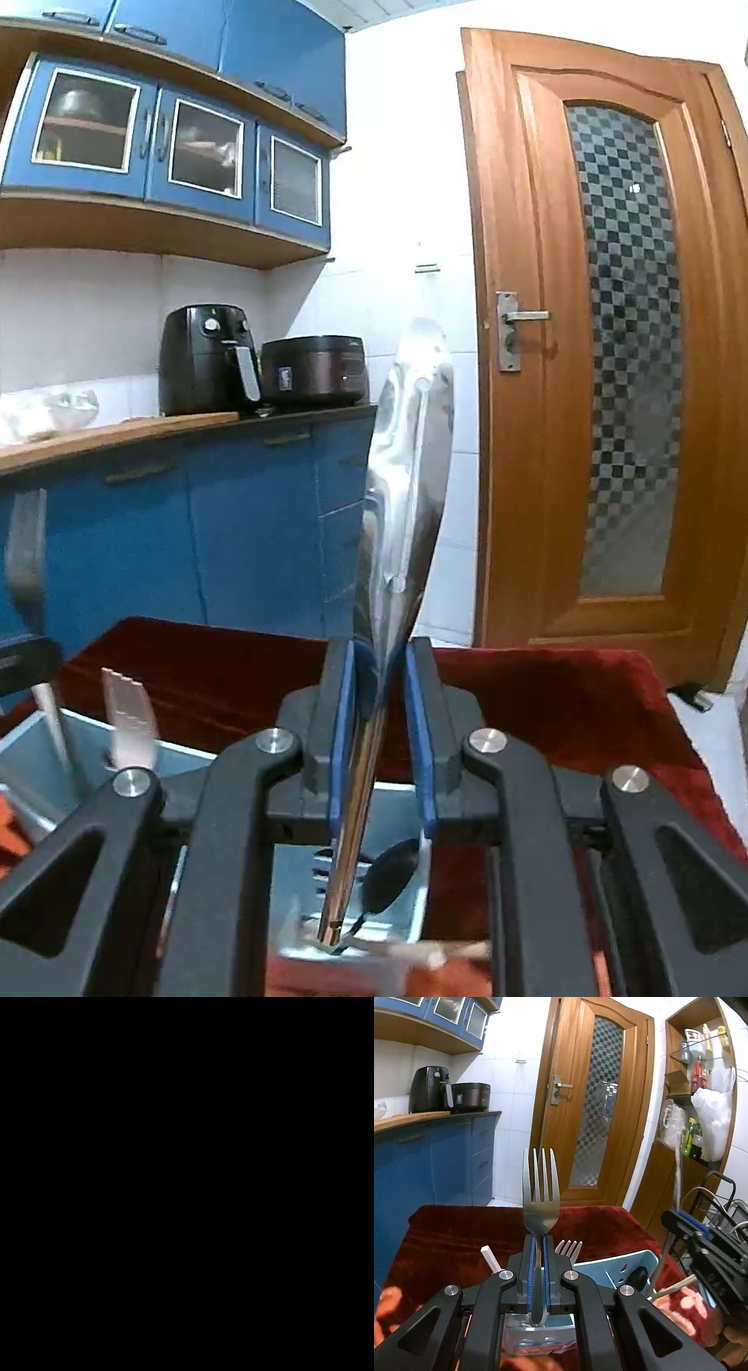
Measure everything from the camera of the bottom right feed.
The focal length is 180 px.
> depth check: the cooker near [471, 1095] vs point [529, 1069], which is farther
point [529, 1069]
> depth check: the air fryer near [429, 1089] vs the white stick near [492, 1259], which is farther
the air fryer
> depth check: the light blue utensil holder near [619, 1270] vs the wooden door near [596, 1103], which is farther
the wooden door
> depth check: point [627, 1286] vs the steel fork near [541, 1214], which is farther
the steel fork near [541, 1214]
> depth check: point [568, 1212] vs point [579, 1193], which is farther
point [579, 1193]
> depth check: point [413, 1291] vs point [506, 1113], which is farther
point [506, 1113]
